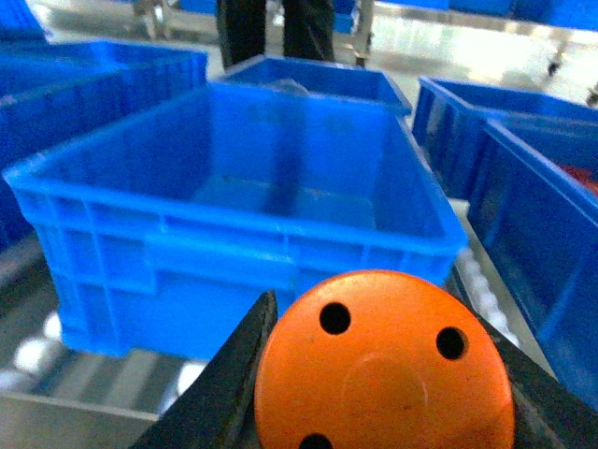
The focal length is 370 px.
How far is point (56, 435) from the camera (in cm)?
28.0
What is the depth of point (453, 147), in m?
0.703
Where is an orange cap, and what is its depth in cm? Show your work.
Pixel: (378, 362)
Edges: (262, 359), (501, 359)
Size in the image = 501 - 262 = 239 px
Real size ≈ 4.3 cm
Distance = focal length · real size / size in the image = 370 · 4.3 / 239 = 6.7 cm
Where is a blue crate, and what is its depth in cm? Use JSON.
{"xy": [227, 194], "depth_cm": 64.9}
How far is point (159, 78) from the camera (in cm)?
78.0
